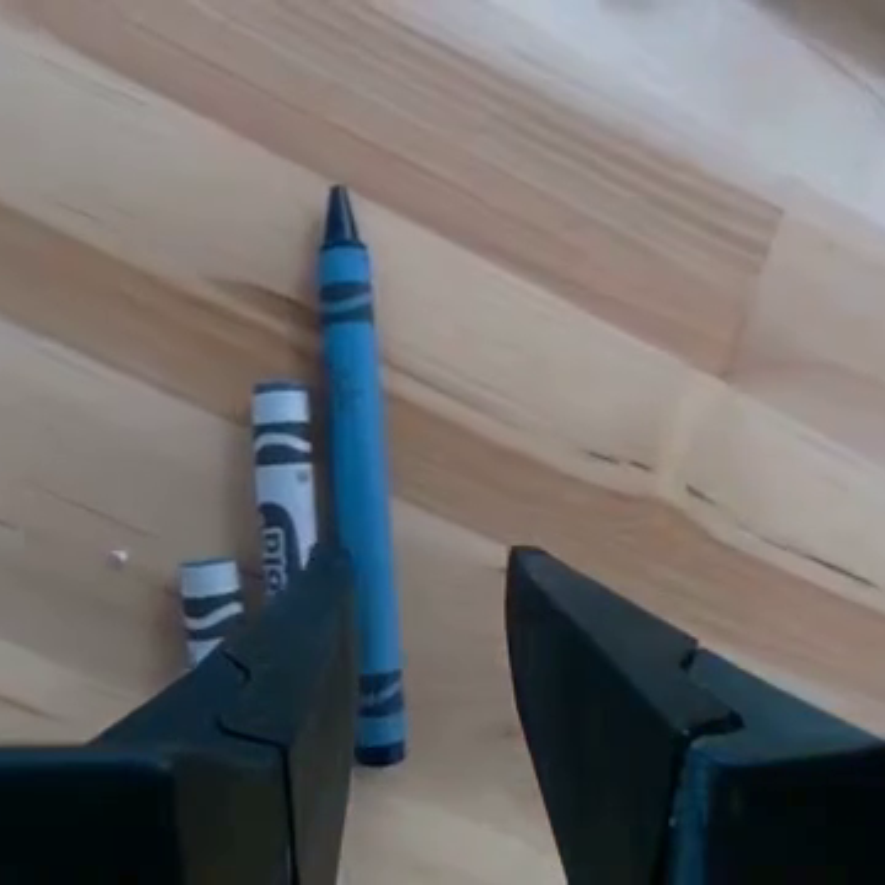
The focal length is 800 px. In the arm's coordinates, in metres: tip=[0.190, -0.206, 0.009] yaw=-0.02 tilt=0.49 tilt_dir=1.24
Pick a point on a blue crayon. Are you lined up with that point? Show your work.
Blue crayon: at (362, 512)
Spot straight below the gripper: (411, 569)
Error right in the picture ≈ -0.009 m
Error up in the picture ≈ 0.009 m
Picture right, in the arm's axes = (cos(yaw), sin(yaw)) = (cos(-0.02), sin(-0.02)) = (1.000, -0.020)
Picture up, in the arm's axes = (-sin(yaw), cos(yaw)) = (0.020, 1.000)
Move = error right × picture right + error up × picture up = -0.009 × (1.000, -0.020) + 0.009 × (0.020, 1.000) = (-0.009, 0.009) m
Target = tip + move = (0.190, -0.206) + (-0.009, 0.009) = (0.181, -0.197) m
Length of the move = √((-0.009)² + 0.009²) = 0.013 m
Lined up (within 0.02 m)? 0.013 < 0.02, so yes
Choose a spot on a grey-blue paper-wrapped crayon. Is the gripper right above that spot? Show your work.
Grey-blue paper-wrapped crayon: at (281, 404)
Spot straight below the gripper: (411, 569)
Error right in the picture ≈ -0.023 m
Error up in the picture ≈ 0.026 m
Picture right, in the arm's axes = (cos(yaw), sin(yaw)) = (cos(-0.02), sin(-0.02)) = (1.000, -0.020)
Picture up, in the arm's axes = (-sin(yaw), cos(yaw)) = (0.020, 1.000)
Move = error right × picture right + error up × picture up = -0.023 × (1.000, -0.020) + 0.026 × (0.020, 1.000) = (-0.022, 0.026) m
Target = tip + move = (0.190, -0.206) + (-0.022, 0.026) = (0.168, -0.180) m
Length of the move = √((-0.022)² + 0.026²) = 0.034 m
Lined up (within 0.02 m)? 0.034 ≥ 0.02, so no
